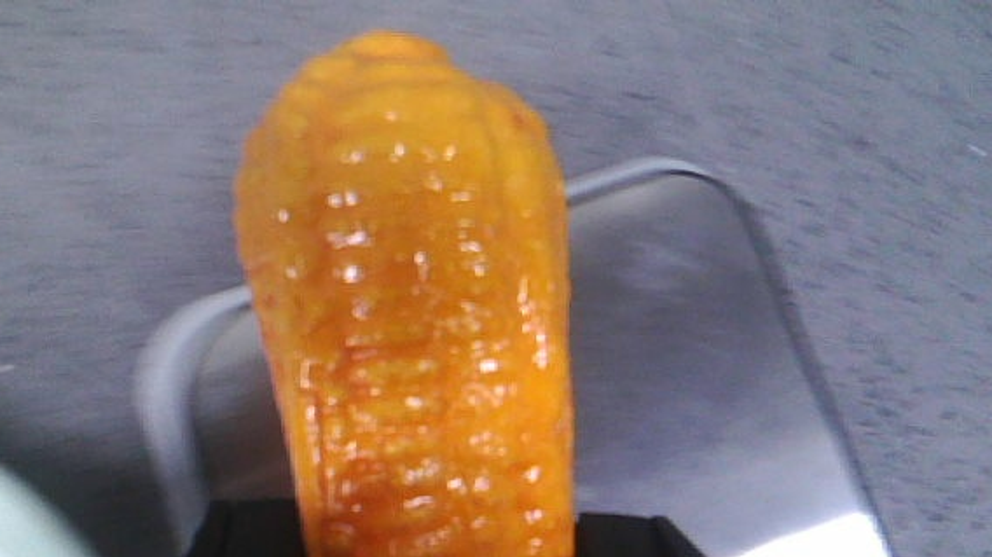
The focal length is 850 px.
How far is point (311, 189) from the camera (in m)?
0.095
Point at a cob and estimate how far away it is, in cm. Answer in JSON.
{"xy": [423, 439], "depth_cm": 9.6}
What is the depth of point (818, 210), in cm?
24.2
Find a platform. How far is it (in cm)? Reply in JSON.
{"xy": [694, 402], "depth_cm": 19.1}
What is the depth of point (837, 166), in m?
0.246
